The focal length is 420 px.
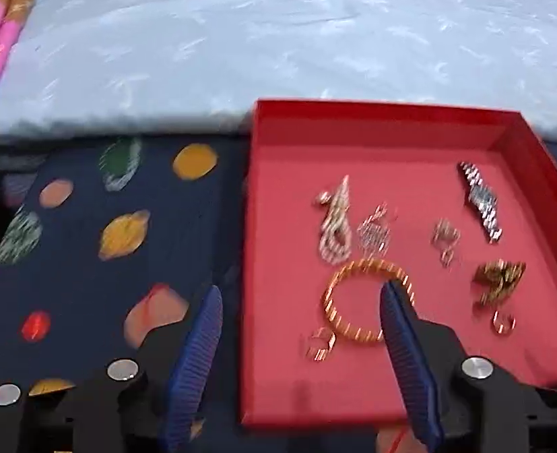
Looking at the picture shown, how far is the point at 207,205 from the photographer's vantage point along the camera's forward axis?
0.309m

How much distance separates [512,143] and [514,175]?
30 mm

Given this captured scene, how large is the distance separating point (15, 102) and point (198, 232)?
0.767ft

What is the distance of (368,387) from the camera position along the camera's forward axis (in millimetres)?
223

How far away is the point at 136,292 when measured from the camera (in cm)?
26.0

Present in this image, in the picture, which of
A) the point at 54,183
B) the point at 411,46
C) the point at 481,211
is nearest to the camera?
the point at 481,211

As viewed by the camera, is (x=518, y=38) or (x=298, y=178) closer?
(x=298, y=178)

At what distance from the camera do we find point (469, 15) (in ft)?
1.670

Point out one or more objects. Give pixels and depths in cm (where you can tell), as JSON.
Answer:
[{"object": "planet-print cloth", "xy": [83, 283], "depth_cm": 26.3}, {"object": "pearl strand", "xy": [337, 219]}, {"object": "silver watch", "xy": [481, 200], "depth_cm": 30.3}, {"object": "light blue quilt", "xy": [299, 13], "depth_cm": 45.2}, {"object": "gold bangle", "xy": [341, 283]}]

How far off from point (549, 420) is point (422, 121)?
0.303 meters

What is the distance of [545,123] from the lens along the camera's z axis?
34.8cm

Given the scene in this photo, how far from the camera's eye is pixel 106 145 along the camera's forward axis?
34.8cm

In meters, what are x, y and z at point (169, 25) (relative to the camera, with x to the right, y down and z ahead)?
(-0.127, -0.223, 0.418)

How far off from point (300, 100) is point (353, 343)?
188mm

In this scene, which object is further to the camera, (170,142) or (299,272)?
(170,142)

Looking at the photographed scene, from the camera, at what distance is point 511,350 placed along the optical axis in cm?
23.3

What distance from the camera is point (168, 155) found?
0.342m

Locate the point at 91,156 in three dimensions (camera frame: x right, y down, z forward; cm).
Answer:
(-16.8, -5.9, 34.1)
